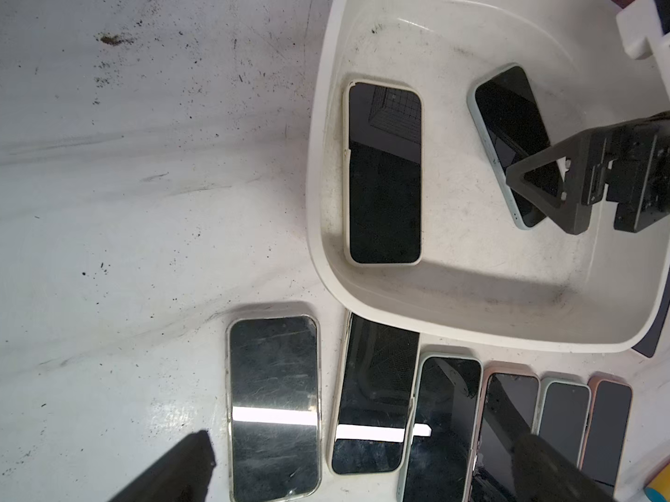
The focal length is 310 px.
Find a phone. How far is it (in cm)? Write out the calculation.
Position in the image: (381, 107)
Opposite edges: (343, 172), (421, 172)
Apparent size = 421 - 343 = 78 px
True size ≈ 7.4 cm
Depth = focal length · true size / apparent size = 310 · 7.4 / 78 = 29.4 cm
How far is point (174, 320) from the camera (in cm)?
24.5
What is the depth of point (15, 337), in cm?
21.5
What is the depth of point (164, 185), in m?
0.239
